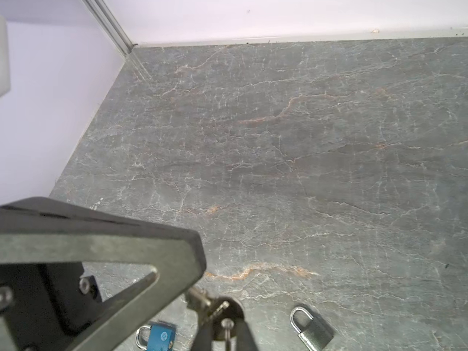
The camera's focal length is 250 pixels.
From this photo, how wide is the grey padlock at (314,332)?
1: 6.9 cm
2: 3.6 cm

2: 3.6 cm

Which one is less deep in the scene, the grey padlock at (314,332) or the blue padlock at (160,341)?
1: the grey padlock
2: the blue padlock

1: the grey padlock

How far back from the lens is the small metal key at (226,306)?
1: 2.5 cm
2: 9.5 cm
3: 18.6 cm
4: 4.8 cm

2: 9.5 cm

